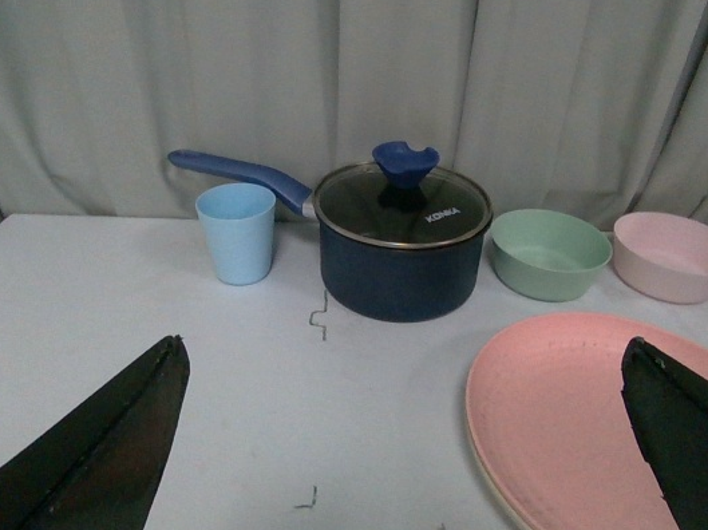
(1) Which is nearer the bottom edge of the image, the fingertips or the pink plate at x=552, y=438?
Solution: the pink plate at x=552, y=438
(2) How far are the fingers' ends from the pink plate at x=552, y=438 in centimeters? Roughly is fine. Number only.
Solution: 34
